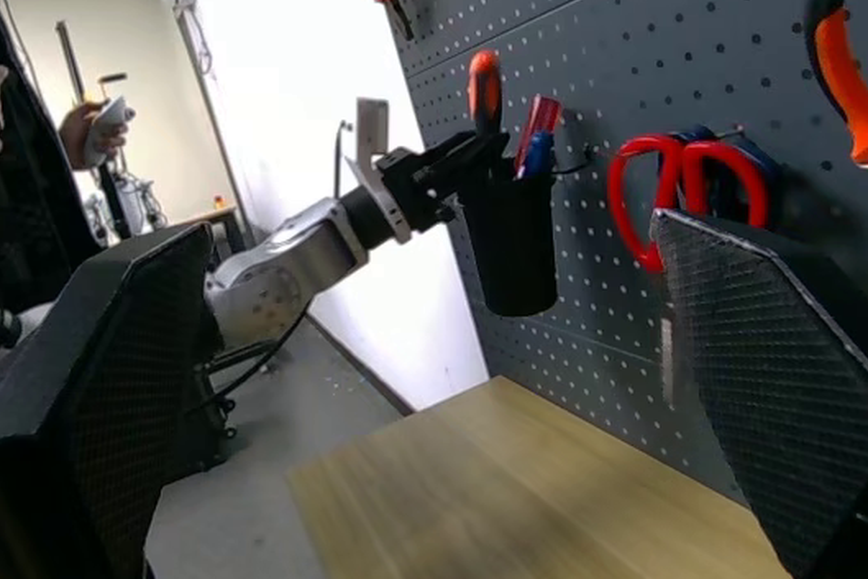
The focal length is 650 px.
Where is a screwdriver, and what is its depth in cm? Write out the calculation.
Location: (484, 74)
Opposite edges: (484, 50), (484, 135)
Size in the image = 135 − 50 = 85 px
Real size ≈ 6.3 cm
Depth = focal length × real size / size in the image = 650 × 6.3 / 85 = 48.2 cm
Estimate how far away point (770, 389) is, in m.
0.076
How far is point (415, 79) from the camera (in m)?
0.758
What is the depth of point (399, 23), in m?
0.730
